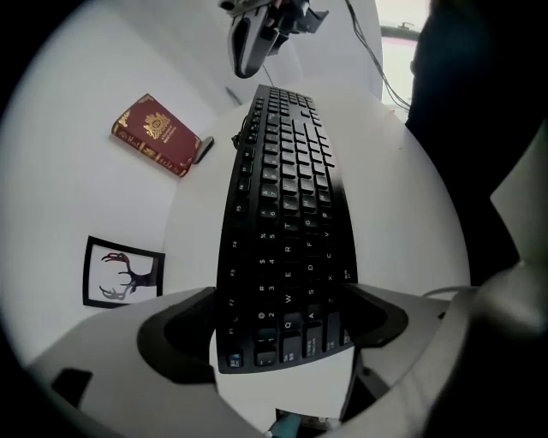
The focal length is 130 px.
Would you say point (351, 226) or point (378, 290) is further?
point (351, 226)

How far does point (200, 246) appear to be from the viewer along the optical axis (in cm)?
21.7

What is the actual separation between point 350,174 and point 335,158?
0.094 feet

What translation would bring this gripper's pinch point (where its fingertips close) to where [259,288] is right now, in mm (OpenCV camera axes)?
(-22, 0, -16)

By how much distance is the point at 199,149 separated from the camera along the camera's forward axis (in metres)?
0.36

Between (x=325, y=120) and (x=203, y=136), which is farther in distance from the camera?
(x=203, y=136)

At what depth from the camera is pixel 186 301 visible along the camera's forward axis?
6.0 centimetres

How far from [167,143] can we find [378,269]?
1.812ft

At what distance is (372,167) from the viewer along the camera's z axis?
0.14m

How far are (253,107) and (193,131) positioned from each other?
48.2cm

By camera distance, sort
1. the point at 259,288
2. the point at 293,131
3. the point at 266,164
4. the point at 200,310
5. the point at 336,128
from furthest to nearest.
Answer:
the point at 336,128 → the point at 293,131 → the point at 266,164 → the point at 259,288 → the point at 200,310

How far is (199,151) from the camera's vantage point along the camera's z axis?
0.35 metres

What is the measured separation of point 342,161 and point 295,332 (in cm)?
20.4

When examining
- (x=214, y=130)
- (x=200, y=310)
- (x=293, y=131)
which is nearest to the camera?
(x=200, y=310)

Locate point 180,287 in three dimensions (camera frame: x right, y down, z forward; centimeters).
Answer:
(-19.7, 13.7, 21.2)

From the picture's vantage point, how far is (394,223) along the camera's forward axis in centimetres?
11.0

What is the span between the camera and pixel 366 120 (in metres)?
0.16

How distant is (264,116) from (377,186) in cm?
16.7

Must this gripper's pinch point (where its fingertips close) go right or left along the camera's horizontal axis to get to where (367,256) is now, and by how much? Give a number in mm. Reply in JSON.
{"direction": "right", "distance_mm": 85}

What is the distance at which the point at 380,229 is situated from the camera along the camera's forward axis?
11.6cm

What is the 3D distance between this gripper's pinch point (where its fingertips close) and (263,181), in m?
0.09

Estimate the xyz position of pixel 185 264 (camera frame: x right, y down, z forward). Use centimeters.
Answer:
(-18.4, 8.9, 22.3)

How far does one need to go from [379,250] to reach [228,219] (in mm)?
149

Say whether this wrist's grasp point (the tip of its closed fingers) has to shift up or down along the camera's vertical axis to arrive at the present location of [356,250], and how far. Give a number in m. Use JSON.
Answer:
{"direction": "up", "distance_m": 0.023}

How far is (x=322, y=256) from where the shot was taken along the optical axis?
0.366 feet

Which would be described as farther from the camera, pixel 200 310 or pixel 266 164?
pixel 266 164

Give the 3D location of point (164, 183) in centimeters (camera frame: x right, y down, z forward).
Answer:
(-35.3, -11.9, 32.7)
